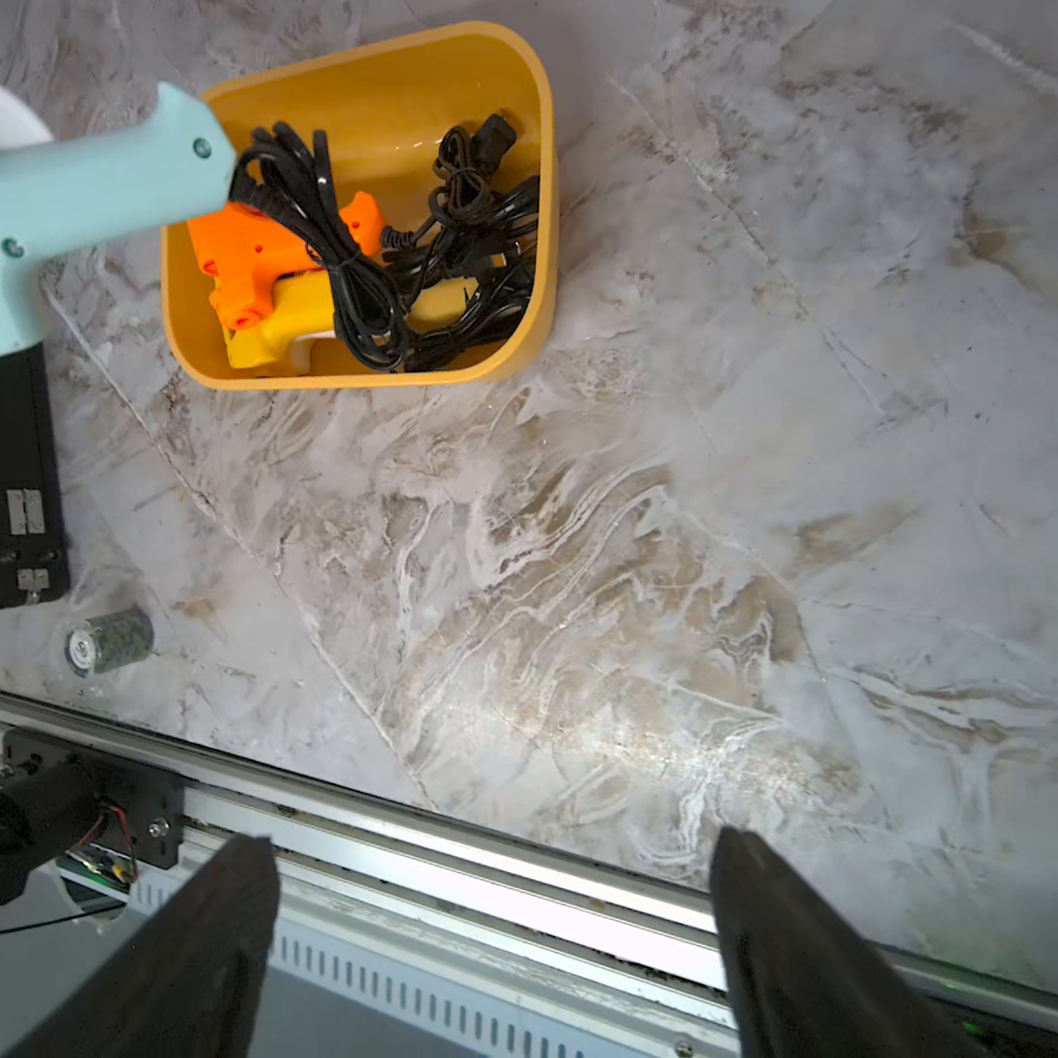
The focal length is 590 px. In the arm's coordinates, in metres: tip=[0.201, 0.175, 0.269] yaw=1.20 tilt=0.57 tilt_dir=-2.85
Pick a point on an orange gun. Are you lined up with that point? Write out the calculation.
Orange gun: at (247, 251)
Spot straight below the gripper: (666, 613)
Gap right in the picture ≈ -0.219 m
Gap up in the picture ≈ 0.186 m
Picture right, in the arm's axes = (cos(yaw), sin(yaw)) = (cos(1.20), sin(1.20)) = (0.362, 0.932)
Picture up, in the arm's axes = (-sin(yaw), cos(yaw)) = (-0.932, 0.362)
Move = gap right × picture right + gap up × picture up = -0.219 × (0.362, 0.932) + 0.186 × (-0.932, 0.362) = (-0.253, -0.137) m
Goal = tip + move = (0.201, 0.175) + (-0.253, -0.137) = (-0.052, 0.038) m
Length of the move = √((-0.253)² + (-0.137)²) = 0.288 m
Lined up (within 0.02 m)? 0.288 ≥ 0.02, so no
